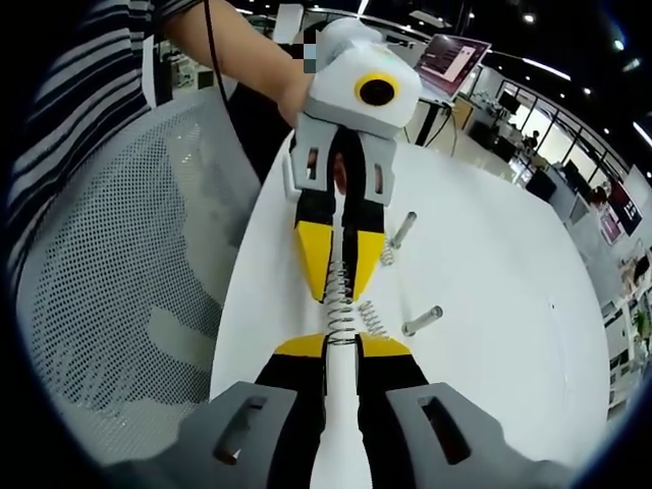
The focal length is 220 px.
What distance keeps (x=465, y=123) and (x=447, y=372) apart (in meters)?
4.890

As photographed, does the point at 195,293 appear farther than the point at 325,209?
Yes

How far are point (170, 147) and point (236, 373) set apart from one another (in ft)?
0.742

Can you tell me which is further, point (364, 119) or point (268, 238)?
point (268, 238)

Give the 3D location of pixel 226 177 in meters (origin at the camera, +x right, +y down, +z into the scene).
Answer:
(-0.138, -0.084, 0.245)

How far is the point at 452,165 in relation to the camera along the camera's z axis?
0.525m

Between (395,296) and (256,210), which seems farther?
(256,210)

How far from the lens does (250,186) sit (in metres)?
0.295

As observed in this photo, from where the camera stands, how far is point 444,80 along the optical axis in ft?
1.483

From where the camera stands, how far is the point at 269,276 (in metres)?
0.227

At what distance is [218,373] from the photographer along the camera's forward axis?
0.151 metres

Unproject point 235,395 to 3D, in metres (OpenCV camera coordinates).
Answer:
(-0.031, 0.048, 0.050)

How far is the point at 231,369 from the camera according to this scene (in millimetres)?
157

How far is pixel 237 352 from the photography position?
0.168m

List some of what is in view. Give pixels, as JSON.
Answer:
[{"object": "mesh chair", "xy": [123, 256]}]

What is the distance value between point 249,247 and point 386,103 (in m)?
0.211

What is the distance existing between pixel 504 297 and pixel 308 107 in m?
0.374

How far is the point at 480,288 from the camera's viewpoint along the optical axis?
10.47 inches
